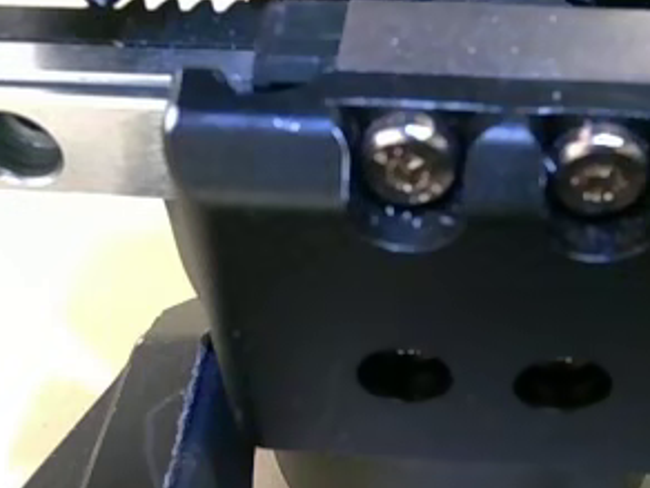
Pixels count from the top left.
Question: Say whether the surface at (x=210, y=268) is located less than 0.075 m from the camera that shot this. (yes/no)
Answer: Yes.

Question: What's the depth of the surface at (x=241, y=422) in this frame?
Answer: Somewhere near 6.1 cm.

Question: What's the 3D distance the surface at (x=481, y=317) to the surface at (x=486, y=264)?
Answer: 0.4 cm or so.

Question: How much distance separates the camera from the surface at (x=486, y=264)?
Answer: Approximately 5.1 cm.

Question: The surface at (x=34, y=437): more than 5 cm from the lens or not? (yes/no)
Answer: Yes.

